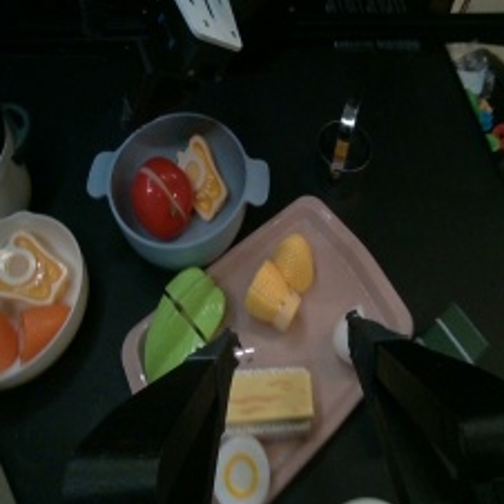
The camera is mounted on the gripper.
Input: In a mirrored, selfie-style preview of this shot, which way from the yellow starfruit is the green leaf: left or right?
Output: right
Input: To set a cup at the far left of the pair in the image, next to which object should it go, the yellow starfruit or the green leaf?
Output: the green leaf
